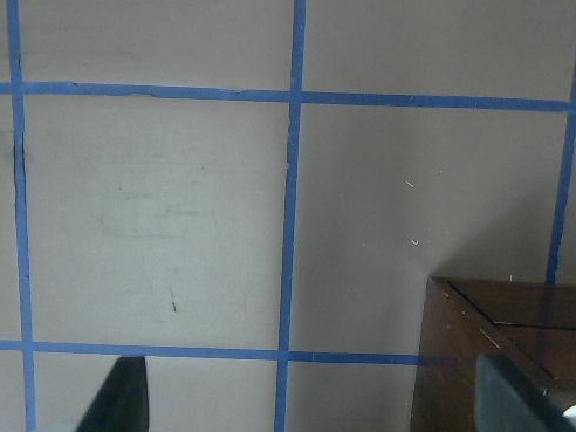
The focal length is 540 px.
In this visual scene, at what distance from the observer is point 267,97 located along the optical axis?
0.47 meters

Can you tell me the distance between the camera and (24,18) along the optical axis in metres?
0.45

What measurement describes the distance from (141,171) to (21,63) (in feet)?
0.45

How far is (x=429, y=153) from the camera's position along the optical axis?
1.568 ft

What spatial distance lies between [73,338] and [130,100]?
22.5 cm

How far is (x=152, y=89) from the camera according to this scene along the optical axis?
0.46 meters

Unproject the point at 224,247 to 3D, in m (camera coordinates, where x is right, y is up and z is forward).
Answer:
(-0.057, -0.028, 0.485)

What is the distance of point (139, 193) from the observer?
476 millimetres

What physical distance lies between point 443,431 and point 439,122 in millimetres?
255

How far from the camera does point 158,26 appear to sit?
45.6cm

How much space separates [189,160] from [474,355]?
0.908 ft

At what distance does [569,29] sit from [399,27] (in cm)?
14.4

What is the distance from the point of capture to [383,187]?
481 millimetres

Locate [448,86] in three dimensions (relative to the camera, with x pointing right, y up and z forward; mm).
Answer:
(138, 112, 470)

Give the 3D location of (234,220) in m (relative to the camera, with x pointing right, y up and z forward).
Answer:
(-0.048, -0.004, 0.482)

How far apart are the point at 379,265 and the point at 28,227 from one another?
31.7 cm

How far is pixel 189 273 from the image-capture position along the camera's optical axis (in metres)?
0.49

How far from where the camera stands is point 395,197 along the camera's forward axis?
0.48m
